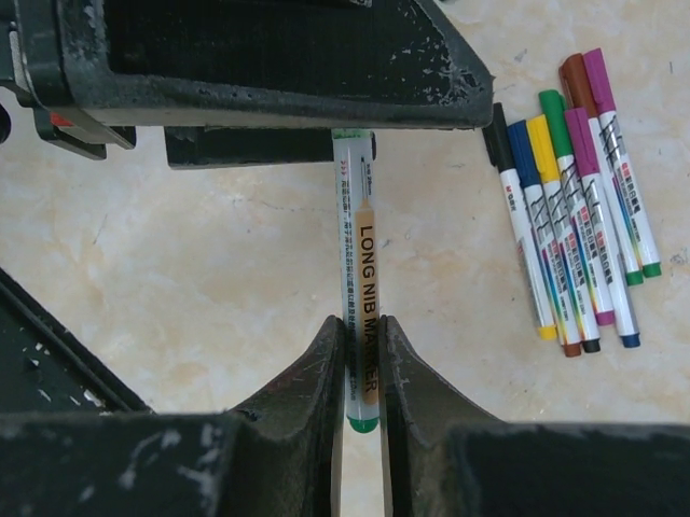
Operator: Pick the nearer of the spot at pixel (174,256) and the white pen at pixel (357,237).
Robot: The white pen at pixel (357,237)
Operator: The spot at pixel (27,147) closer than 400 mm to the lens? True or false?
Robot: True
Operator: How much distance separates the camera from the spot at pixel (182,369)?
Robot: About 285 mm
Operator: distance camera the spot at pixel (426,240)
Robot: About 275 mm
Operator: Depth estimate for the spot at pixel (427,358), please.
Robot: About 266 mm
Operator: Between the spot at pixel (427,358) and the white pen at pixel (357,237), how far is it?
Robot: About 152 mm
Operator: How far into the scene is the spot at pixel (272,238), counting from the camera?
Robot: About 288 mm
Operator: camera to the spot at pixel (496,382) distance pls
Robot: About 259 mm
